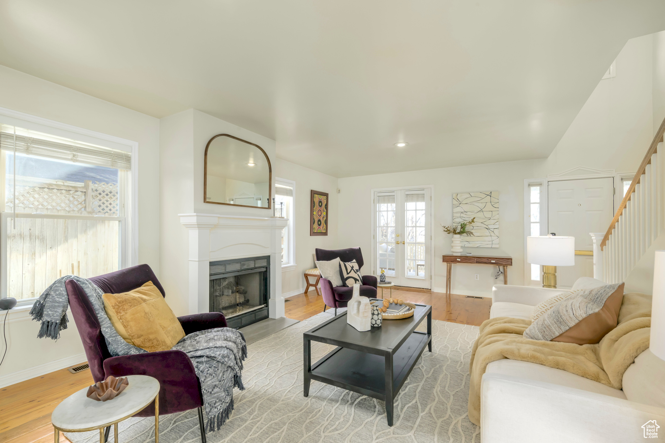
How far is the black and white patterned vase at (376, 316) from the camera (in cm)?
227.5
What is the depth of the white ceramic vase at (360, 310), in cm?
225.2
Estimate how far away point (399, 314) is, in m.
2.471
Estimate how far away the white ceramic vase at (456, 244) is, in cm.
527.3
